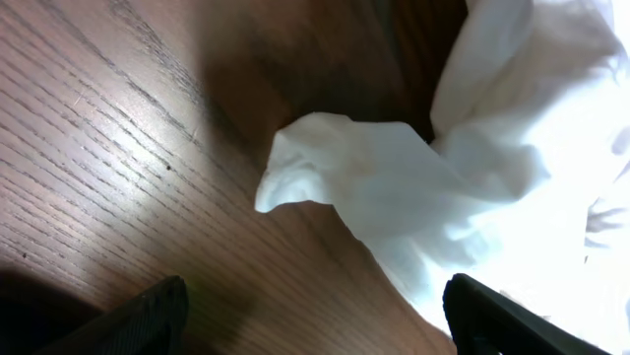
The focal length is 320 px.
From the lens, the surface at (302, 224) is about 17.5 centimeters away.
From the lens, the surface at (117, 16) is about 11.7 centimeters away.
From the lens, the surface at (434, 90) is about 15.9 centimeters away.
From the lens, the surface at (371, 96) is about 15.3 centimeters away.
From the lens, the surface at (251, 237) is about 17.0 centimeters away.
